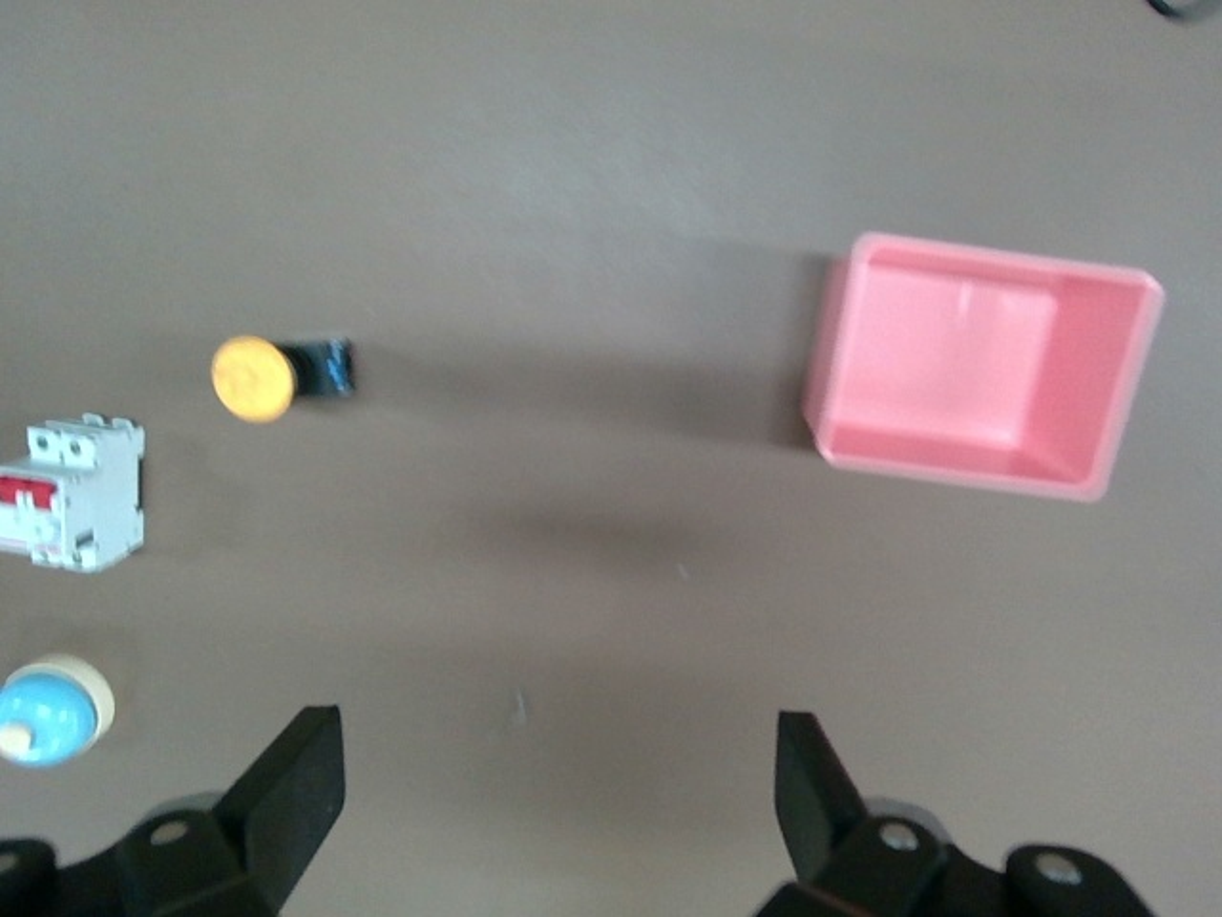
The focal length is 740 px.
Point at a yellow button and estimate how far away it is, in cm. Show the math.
Pixel: (252, 373)
Edges: (253, 337), (253, 421)
Span in the image = 421 − 337 = 84 px
Actual span ≈ 3.9 cm
Distance = focal length × actual span / span in the image = 740 × 3.9 / 84 = 34.4 cm
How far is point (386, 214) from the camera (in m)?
0.404
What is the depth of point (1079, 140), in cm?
39.5
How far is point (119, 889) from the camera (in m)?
0.097
